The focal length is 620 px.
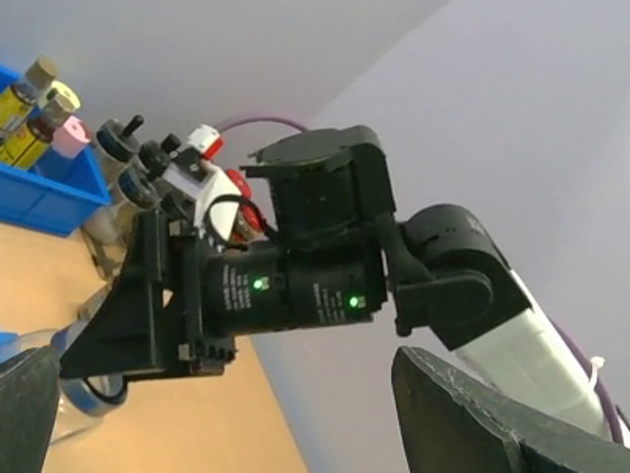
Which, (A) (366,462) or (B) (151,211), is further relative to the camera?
(A) (366,462)

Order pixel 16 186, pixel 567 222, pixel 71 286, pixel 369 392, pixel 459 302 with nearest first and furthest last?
pixel 459 302 → pixel 16 186 → pixel 71 286 → pixel 567 222 → pixel 369 392

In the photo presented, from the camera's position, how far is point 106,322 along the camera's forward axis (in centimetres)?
37.0

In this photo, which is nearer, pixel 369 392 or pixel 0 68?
pixel 0 68

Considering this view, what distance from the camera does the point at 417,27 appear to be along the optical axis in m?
1.084

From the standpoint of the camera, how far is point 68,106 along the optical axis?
2.608 ft

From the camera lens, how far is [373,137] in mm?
358

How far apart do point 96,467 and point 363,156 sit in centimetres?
46.5

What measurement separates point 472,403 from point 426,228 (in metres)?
0.289

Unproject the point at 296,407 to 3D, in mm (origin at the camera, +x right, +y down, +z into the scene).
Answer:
(-32, 282, 997)

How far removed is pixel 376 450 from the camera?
0.922m

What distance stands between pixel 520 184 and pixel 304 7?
41.0 cm

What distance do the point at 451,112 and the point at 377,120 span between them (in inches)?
4.86

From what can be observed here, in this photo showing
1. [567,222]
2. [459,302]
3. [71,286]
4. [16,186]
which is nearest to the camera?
[459,302]

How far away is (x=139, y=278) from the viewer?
36.7 centimetres

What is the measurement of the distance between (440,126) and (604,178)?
253 mm

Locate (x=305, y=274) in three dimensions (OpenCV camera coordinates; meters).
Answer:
(-0.006, 0.023, 0.373)

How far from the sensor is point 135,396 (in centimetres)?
72.6

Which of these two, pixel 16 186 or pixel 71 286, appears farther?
pixel 71 286

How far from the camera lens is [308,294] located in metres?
0.372

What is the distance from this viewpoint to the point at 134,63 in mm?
874

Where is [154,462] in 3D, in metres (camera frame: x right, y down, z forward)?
(-0.187, 0.265, 0.685)

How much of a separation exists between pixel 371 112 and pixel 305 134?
2.391ft
